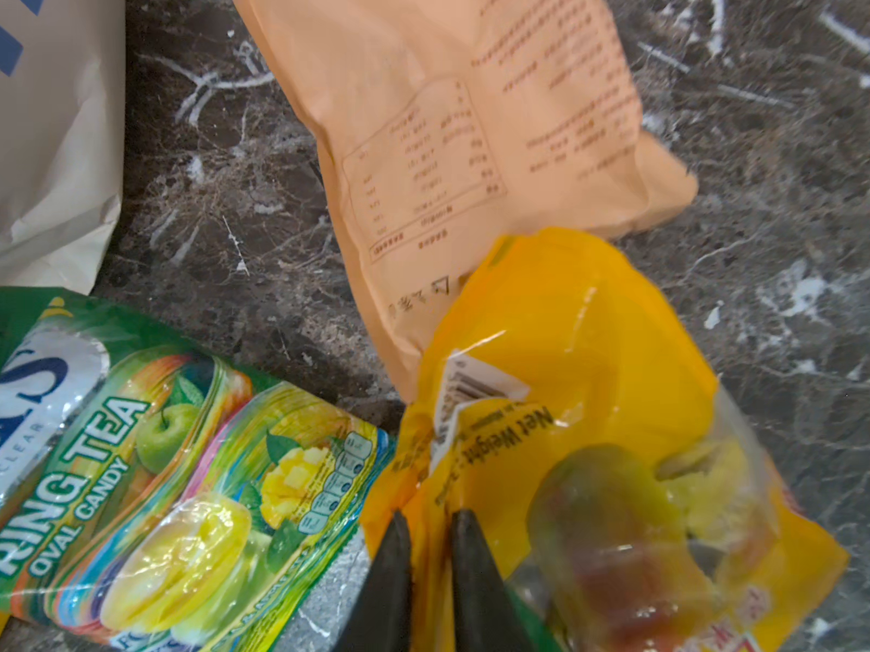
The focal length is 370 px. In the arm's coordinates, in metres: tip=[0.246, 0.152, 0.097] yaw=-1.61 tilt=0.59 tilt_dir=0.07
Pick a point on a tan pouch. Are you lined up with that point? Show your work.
Tan pouch: pixel (468, 107)
Where the gripper would land: (429, 530)
Error right in the image ≈ 0.013 m
Error up in the image ≈ 0.135 m
Image right, in the arm's axes = (cos(yaw), sin(yaw)) = (cos(-1.61), sin(-1.61)) = (-0.039, -0.999)
Image up, in the arm's axes = (-sin(yaw), cos(yaw)) = (0.999, -0.039)
Move = error right * image right + error up * image up = 0.013 * (-0.039, -0.999) + 0.135 * (0.999, -0.039) = (0.134, -0.018) m
Goal = tip + move = (0.246, 0.152) + (0.134, -0.018) = (0.380, 0.134) m
Distance to move = sqrt(0.134^2 + (-0.018)^2) = 0.135 m
Lined up (within 0.02 m)? 0.135 >= 0.02, so no
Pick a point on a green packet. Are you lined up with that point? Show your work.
Green packet: pixel (156, 485)
Where the gripper would land: (429, 530)
Error right in the image ≈ -0.099 m
Error up in the image ≈ 0.001 m
Image right, in the arm's axes = (cos(yaw), sin(yaw)) = (cos(-1.61), sin(-1.61)) = (-0.039, -0.999)
Image up, in the arm's axes = (-sin(yaw), cos(yaw)) = (0.999, -0.039)
Move = error right * image right + error up * image up = -0.099 * (-0.039, -0.999) + 0.001 * (0.999, -0.039) = (0.005, 0.099) m
Goal = tip + move = (0.246, 0.152) + (0.005, 0.099) = (0.251, 0.251) m
Distance to move = sqrt(0.005^2 + 0.099^2) = 0.099 m
Lined up (within 0.02 m)? 0.099 >= 0.02, so no
